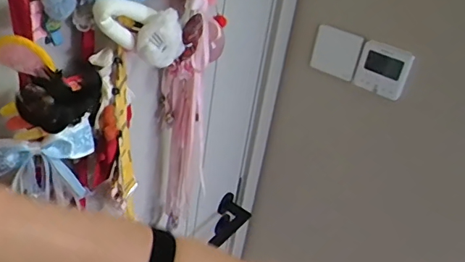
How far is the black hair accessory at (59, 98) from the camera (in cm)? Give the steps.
Endpoints: (16, 107), (101, 86)
True size: about 7.9 cm
Size in pixels = sqrt((101 - 16)^2 + (107 - 86)^2) = 88 px
Focal length: about 470 px
Distance = focal length * true size / size in pixels = 470 * 7.9 / 88 = 42.2 cm
